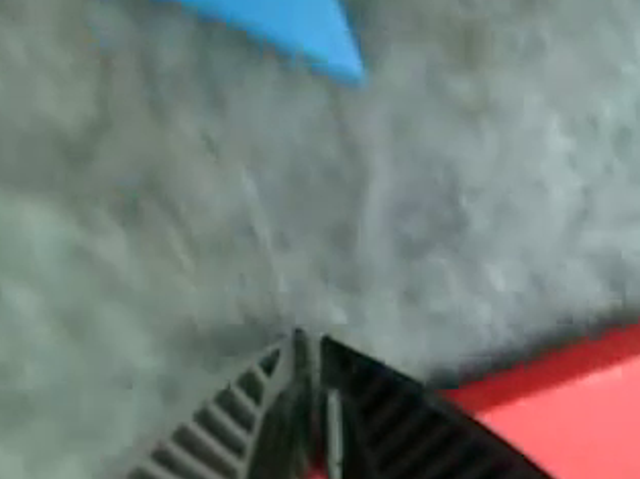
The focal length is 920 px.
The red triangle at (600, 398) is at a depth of 12.1cm.
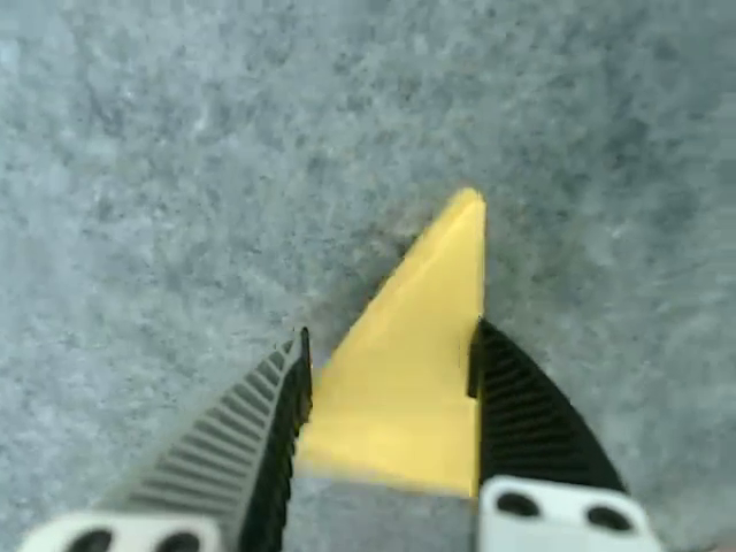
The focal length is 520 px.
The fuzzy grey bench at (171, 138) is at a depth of 9.2cm.
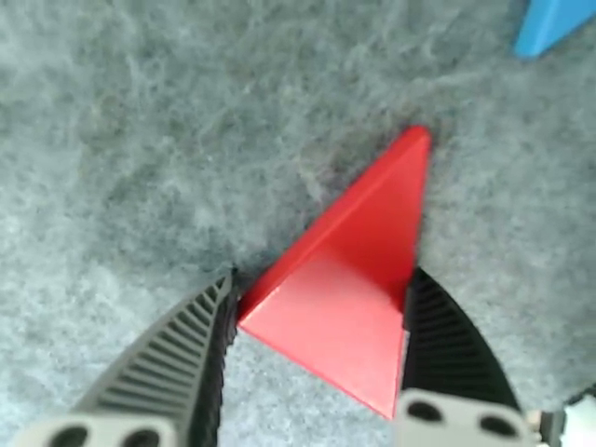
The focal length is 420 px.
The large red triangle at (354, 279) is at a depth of 10.4cm.
